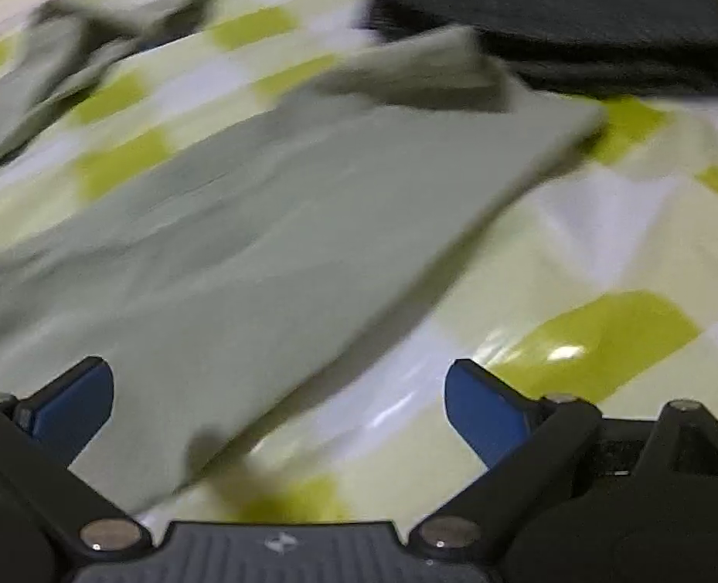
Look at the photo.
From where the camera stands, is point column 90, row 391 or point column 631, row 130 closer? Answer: point column 90, row 391
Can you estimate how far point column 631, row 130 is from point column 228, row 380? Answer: 21 cm
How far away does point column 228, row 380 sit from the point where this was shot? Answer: 19 cm
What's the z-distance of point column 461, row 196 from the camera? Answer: 23 cm
